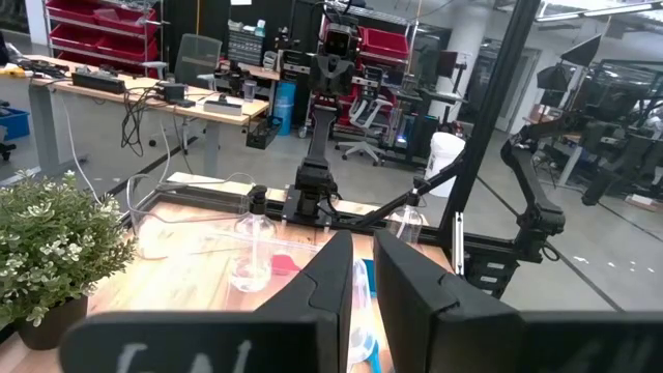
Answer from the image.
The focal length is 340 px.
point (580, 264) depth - 9.1 feet
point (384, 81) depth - 13.4 feet
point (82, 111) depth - 12.4 feet
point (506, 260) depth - 2.9 feet
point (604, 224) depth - 12.3 feet
